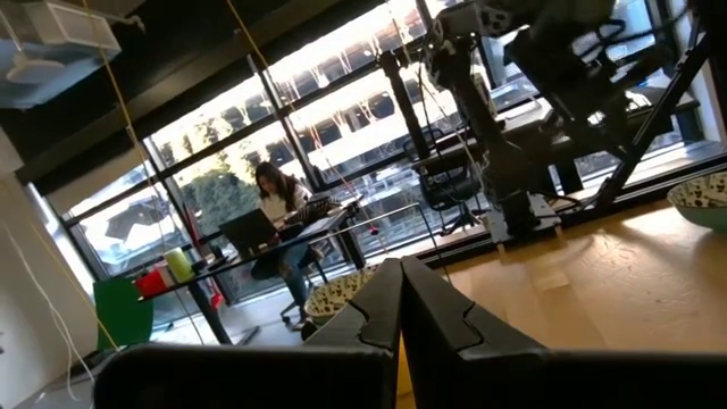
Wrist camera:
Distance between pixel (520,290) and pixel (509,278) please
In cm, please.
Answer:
4.5 cm.
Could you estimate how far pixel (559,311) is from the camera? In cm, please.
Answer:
47.2 cm.
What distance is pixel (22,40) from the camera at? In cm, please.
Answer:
256.9 cm.
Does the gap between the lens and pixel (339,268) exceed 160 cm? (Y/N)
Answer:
Y.
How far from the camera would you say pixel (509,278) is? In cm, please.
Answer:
59.8 cm.
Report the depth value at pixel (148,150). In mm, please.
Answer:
3595 mm.
